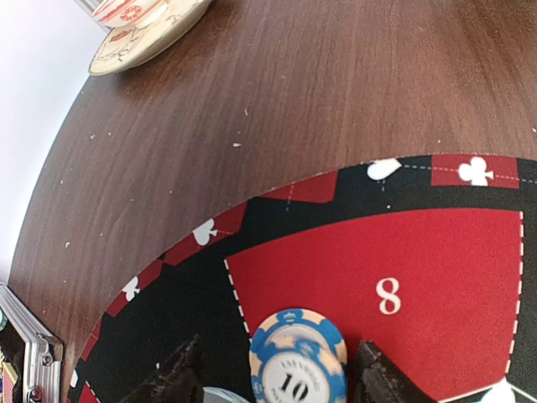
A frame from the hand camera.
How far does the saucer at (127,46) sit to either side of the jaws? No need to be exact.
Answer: 19cm left
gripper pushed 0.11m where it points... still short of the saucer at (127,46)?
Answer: Yes
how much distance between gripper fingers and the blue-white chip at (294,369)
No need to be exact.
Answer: Around 1cm
